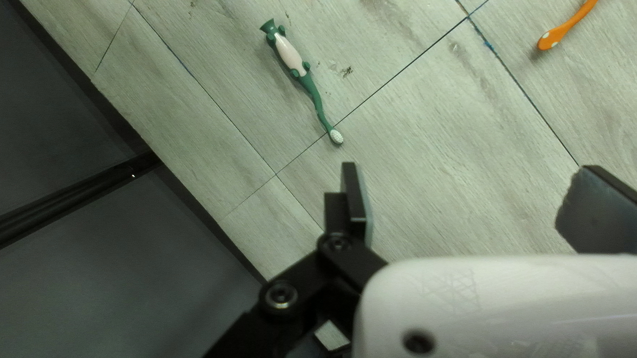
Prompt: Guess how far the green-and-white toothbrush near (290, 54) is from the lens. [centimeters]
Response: Roughly 42.6 centimeters.

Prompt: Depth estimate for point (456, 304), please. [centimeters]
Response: About 7.2 centimeters from the camera.

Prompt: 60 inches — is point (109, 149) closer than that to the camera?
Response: yep

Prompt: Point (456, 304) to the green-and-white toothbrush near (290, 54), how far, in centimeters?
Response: Somewhere around 39.9 centimeters.

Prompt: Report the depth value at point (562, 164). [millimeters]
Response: Close to 381 millimeters.

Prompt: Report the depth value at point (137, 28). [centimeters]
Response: It's about 50.6 centimeters away.

